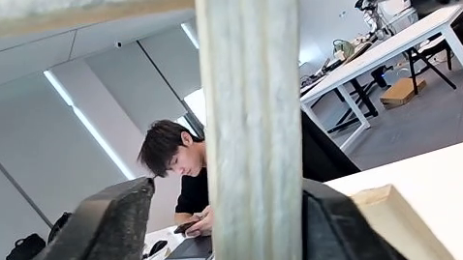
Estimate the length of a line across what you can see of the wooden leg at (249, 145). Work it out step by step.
Real span ≈ 2.2 cm
Edges: (208, 147), (301, 143)
Apparent span = √((301 - 208)² + (147 - 143)²) = 93 px
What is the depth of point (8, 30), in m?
0.072
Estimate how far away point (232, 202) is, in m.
0.070
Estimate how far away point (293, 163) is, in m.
0.069
